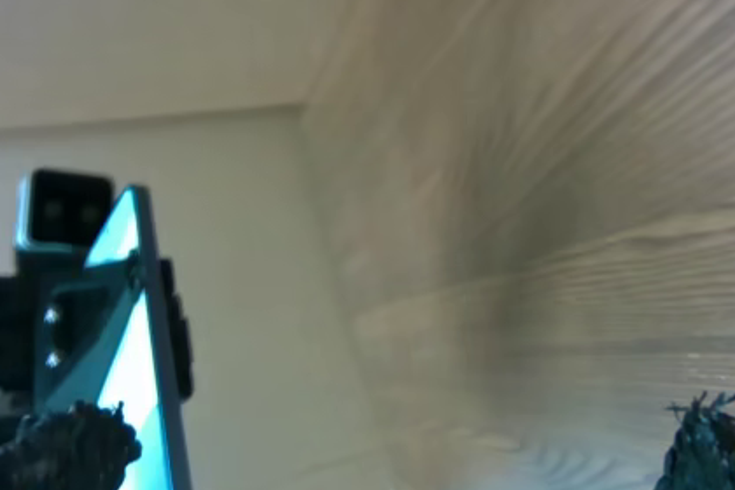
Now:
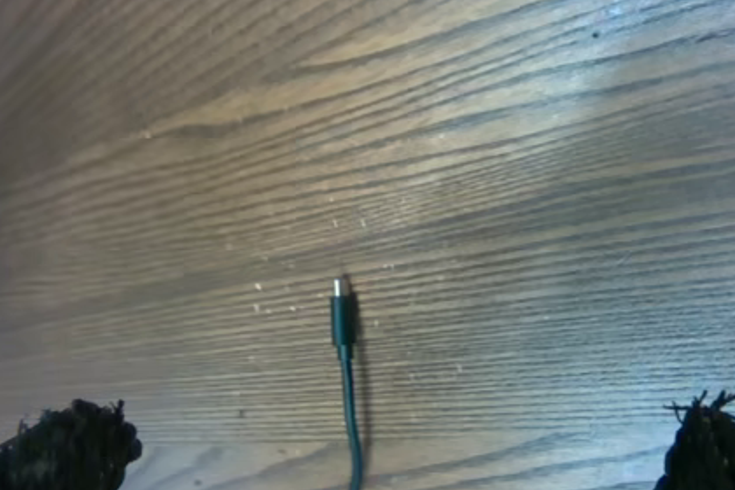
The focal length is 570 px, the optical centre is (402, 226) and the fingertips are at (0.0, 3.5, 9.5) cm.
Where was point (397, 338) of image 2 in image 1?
out of view
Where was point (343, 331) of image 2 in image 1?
out of view
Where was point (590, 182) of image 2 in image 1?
out of view
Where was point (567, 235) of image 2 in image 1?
out of view
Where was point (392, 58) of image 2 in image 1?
out of view
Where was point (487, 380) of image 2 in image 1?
out of view
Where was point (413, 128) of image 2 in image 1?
out of view
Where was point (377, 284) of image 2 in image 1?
out of view
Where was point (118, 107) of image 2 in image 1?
[590, 221]
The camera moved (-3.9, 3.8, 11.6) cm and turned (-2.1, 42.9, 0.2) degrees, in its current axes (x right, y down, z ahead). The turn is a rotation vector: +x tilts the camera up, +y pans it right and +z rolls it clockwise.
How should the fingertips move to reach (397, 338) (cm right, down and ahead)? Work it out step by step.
In image 1: out of view, so can't triangulate
Depth by eye ≈ 23.7 cm
Right of the camera = (x − centre x) × depth ÷ focal length = (397 − 402) × 23.7 ÷ 570 = -0.2 cm
Down from the camera = (y − centre y) × depth ÷ focal length = (338 − 226) × 23.7 ÷ 570 = 4.7 cm
From the fingertips = (right, down, depth) − fingertips = (-0.2, 4.7, 23.7) − (0.0, 3.5, 9.5) = (-0.2, 1.2, 14.2) cm
Between the fingers? no
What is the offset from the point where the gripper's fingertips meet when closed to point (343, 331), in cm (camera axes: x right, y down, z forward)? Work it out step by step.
In image 1: out of view, so can't triangulate
Depth by eye ≈ 23.9 cm
Right of the camera = (x − centre x) × depth ÷ focal length = (343 − 402) × 23.9 ÷ 570 = -2.5 cm
Down from the camera = (y − centre y) × depth ÷ focal length = (331 − 226) × 23.9 ÷ 570 = 4.4 cm
From the fingertips = (right, down, depth) − fingertips = (-2.5, 4.4, 23.9) − (0.0, 3.5, 9.5) = (-2.5, 0.9, 14.4) cm
Between the fingers? no
